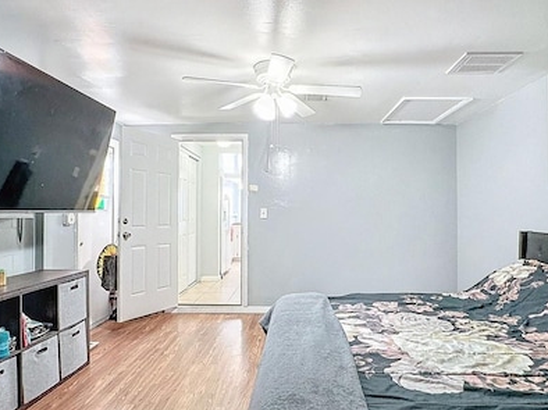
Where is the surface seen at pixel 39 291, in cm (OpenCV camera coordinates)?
(-161, 60, 319)

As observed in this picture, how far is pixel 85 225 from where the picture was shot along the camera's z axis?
4506 millimetres

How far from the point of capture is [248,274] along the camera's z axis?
514 centimetres

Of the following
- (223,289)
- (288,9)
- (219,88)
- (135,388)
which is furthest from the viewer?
(223,289)

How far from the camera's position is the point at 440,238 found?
16.6 ft

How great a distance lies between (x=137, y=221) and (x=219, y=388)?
229cm

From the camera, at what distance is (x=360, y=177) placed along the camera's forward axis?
16.8 feet

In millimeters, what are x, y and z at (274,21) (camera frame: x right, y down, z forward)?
(7, -973, 2413)

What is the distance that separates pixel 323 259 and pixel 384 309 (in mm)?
2448

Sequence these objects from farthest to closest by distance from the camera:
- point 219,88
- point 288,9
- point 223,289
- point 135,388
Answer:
point 223,289 > point 219,88 > point 135,388 > point 288,9

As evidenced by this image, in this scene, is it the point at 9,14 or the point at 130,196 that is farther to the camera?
the point at 130,196

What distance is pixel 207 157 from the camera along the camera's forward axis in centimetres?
786

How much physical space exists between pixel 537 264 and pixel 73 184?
3.20 m

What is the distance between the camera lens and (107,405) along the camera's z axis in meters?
2.78

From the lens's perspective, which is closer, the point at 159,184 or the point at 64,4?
the point at 64,4

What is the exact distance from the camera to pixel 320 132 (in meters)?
5.15

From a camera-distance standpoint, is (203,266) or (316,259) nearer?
(316,259)

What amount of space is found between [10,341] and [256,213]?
2893mm

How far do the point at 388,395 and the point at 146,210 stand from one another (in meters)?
3.87

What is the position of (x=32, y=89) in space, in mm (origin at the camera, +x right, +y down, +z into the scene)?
(-1353, -648, 2613)

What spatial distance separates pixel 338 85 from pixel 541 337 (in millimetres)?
2235

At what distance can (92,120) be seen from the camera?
10.7ft

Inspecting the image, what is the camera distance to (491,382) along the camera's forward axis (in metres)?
1.52
